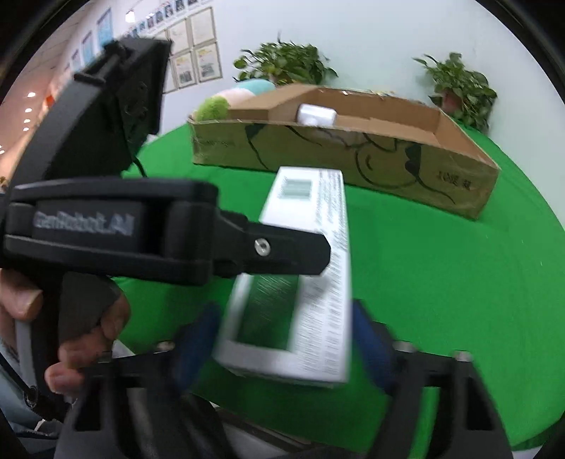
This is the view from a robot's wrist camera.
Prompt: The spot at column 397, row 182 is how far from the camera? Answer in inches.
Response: ~9.2 in

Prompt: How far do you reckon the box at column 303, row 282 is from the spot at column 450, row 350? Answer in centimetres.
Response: ~13.7 cm

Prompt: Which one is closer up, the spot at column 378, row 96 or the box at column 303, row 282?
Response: The box at column 303, row 282

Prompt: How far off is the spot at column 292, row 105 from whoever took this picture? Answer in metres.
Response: ~0.306 m

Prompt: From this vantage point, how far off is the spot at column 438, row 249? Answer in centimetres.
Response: ~18.6 cm

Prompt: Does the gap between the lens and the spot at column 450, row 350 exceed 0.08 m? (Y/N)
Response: Y

